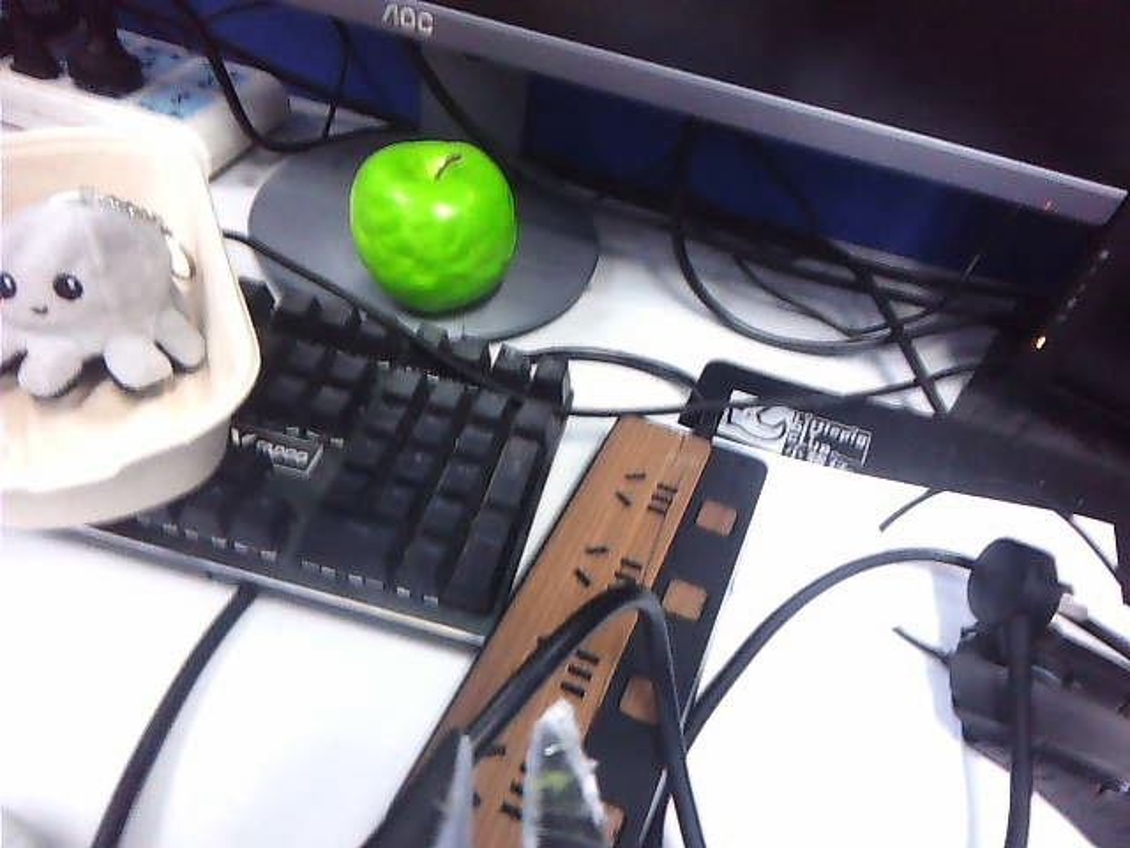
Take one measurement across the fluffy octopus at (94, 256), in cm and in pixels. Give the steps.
Real size ≈ 6.3 cm
Endpoints: (89, 191), (104, 365)
Apparent size = √((104 - 89)² + (365 - 191)²) = 175 px
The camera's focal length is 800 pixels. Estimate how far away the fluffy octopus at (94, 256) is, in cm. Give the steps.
Distance from the camera = focal length × real size / apparent size = 800 × 6.3 / 175 = 28.8 cm
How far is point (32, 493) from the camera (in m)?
0.243
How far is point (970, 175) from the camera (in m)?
0.336
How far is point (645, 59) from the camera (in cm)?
34.2
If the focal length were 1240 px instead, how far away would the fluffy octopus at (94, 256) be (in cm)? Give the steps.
Distance from the camera = focal length × real size / apparent size = 1240 × 6.3 / 175 = 44.6 cm
